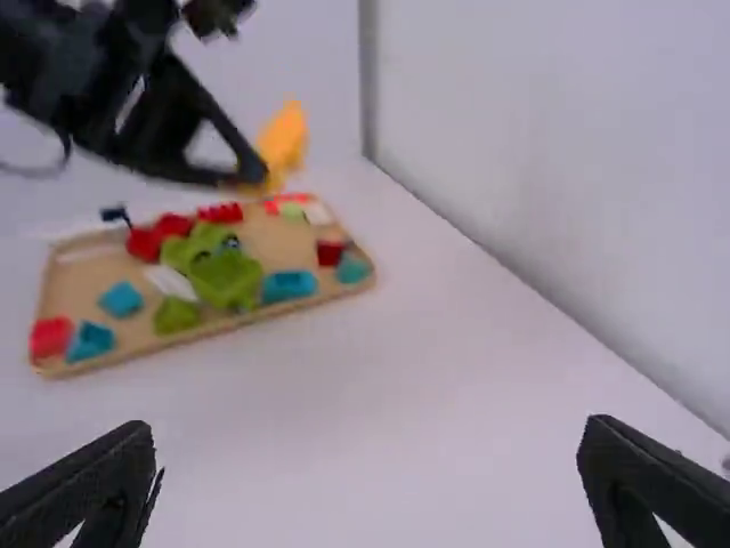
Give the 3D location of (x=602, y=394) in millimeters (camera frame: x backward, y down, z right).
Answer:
(-413, 107, 220)

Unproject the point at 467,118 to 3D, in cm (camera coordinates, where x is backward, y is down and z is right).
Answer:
(-60.6, -21.9, 13.7)

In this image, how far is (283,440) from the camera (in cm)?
37.6

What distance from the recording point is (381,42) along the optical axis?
29.70 inches

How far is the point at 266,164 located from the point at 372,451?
24.4 cm

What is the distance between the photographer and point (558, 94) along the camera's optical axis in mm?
464

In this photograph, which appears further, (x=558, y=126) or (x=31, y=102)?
(x=558, y=126)

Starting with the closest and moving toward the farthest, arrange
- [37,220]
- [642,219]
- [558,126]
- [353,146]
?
[642,219] → [558,126] → [37,220] → [353,146]

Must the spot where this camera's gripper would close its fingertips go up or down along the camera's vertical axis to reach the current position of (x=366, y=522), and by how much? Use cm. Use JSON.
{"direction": "down", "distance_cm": 14.0}

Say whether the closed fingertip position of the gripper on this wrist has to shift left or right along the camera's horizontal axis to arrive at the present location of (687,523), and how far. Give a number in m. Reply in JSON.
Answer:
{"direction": "right", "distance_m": 0.046}

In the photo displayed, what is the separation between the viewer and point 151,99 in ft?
0.749

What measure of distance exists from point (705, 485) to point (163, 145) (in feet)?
0.867

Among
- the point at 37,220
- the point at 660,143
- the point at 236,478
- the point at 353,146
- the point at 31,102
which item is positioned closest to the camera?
the point at 31,102

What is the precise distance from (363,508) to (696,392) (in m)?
0.327

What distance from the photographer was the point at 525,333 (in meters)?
0.477

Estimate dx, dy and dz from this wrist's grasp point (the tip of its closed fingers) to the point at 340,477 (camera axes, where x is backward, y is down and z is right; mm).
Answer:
(-254, 120, -21)

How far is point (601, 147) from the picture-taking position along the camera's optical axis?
1.428 feet

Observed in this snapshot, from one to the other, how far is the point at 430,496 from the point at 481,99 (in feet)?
1.538

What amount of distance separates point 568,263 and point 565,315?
61 millimetres

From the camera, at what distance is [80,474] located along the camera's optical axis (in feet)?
0.235

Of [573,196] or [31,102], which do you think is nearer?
[31,102]

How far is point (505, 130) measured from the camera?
548 mm

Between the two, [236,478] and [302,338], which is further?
[302,338]

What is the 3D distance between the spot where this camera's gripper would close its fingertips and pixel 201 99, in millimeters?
208

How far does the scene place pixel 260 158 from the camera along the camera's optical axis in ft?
0.806

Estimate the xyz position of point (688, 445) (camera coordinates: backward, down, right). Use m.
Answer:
(-0.369, 0.139, 0.269)

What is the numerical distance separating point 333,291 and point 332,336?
0.063 m
